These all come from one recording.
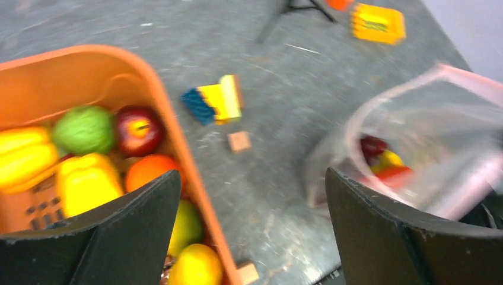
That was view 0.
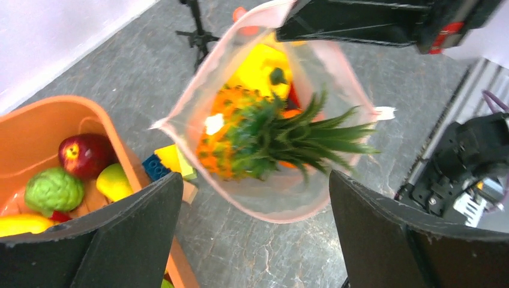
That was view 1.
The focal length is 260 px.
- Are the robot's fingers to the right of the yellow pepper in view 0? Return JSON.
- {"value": true}
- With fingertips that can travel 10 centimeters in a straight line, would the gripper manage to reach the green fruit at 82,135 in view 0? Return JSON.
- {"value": false}
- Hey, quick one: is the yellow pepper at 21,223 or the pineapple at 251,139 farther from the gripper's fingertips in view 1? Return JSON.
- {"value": "yellow pepper"}
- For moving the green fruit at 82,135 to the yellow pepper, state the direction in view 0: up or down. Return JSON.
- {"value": "down"}
